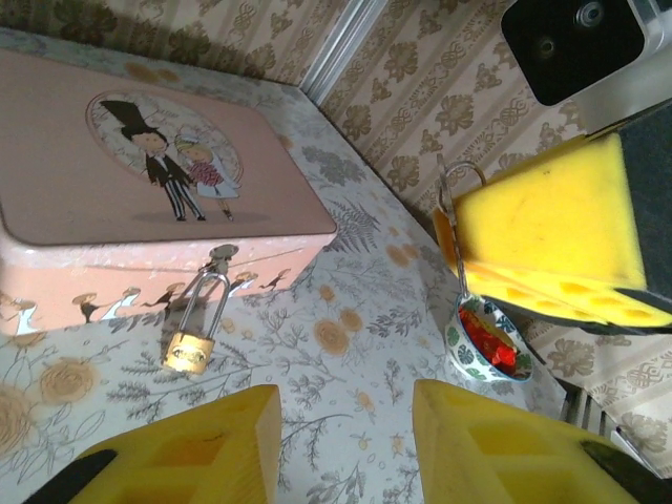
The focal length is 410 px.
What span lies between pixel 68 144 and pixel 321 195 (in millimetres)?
351

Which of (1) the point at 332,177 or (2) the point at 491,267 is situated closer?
(2) the point at 491,267

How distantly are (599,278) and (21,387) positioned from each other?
28.6 cm

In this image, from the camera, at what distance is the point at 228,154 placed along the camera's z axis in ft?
1.139

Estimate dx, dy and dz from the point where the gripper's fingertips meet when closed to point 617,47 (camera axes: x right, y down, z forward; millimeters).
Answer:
(90, -102, 40)

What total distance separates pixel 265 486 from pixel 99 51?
57.0 cm

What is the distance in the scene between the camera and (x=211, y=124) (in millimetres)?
363

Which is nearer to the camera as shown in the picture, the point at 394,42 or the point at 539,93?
the point at 539,93

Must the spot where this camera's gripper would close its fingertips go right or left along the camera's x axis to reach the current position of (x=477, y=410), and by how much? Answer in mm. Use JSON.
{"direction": "right", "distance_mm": 24}

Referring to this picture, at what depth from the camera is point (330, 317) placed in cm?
42.0

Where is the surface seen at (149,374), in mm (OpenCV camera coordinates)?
(-130, 83, 277)

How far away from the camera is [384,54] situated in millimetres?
742

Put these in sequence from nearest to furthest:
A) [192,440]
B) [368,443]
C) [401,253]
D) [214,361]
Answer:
1. [192,440]
2. [214,361]
3. [368,443]
4. [401,253]

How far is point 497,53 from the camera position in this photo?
24.99 inches

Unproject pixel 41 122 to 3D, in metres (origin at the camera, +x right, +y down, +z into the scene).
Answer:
(-0.185, -0.081, 0.251)

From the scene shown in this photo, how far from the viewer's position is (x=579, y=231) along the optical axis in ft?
0.287

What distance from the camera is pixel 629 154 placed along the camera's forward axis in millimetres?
88

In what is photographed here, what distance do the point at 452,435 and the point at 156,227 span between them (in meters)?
0.231

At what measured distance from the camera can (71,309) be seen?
0.824 ft

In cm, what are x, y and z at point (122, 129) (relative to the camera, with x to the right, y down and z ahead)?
(-15.5, -8.8, 29.0)

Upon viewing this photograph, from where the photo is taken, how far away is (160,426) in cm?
7.1

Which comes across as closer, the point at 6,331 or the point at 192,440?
the point at 192,440

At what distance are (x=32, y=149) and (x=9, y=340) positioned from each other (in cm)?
11.4

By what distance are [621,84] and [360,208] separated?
0.475m

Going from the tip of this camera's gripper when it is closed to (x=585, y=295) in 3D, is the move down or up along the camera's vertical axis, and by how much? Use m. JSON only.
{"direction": "up", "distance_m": 0.024}

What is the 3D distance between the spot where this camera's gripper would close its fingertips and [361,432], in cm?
28.1

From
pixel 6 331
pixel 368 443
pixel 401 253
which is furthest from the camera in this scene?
pixel 401 253
